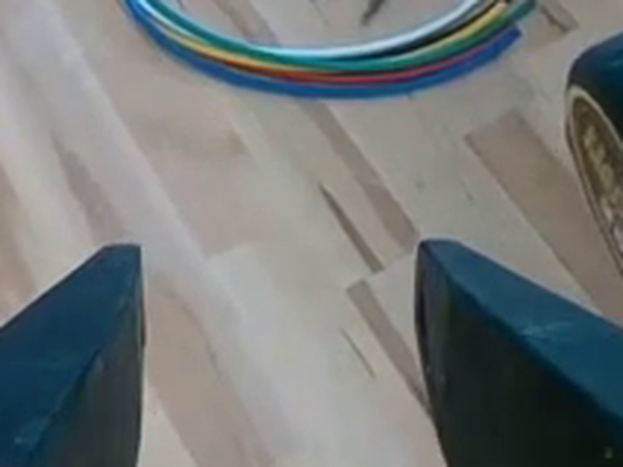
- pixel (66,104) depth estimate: 0.442 m
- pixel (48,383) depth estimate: 0.071 m
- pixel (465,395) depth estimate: 0.095 m
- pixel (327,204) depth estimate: 0.429 m
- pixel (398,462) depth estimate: 0.388 m
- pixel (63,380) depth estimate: 0.071 m
